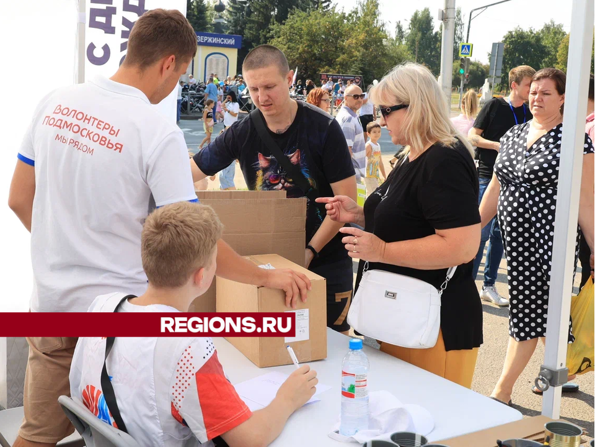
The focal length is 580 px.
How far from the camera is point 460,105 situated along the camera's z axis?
605 cm

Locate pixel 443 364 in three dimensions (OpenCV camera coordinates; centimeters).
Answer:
(44, 43, 175)

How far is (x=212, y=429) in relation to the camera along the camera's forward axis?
1180 mm

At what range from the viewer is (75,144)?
1410 millimetres

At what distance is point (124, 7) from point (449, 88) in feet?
21.5

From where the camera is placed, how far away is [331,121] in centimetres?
235

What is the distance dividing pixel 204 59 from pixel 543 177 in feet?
64.1

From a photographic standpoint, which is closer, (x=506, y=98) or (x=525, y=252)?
(x=525, y=252)

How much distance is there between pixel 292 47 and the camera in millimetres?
30656

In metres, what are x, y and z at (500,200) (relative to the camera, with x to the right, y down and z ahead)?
(1.01, -0.11, 2.87)

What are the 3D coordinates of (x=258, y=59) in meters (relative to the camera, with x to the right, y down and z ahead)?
(-0.16, -0.66, 2.32)

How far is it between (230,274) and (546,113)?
1855mm

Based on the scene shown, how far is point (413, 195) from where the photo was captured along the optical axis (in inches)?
65.9

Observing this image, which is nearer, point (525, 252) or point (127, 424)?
point (127, 424)

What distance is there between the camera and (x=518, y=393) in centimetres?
314

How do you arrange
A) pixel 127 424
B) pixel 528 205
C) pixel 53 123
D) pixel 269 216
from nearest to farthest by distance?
pixel 127 424 < pixel 53 123 < pixel 269 216 < pixel 528 205

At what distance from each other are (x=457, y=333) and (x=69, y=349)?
108 centimetres

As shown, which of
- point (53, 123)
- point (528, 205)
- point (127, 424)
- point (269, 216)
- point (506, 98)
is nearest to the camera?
point (127, 424)

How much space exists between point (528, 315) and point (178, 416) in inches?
78.4

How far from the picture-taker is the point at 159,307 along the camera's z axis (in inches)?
49.8

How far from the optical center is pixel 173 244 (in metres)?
1.26

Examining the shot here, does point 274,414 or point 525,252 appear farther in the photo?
point 525,252

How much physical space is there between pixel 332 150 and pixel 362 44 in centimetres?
2864
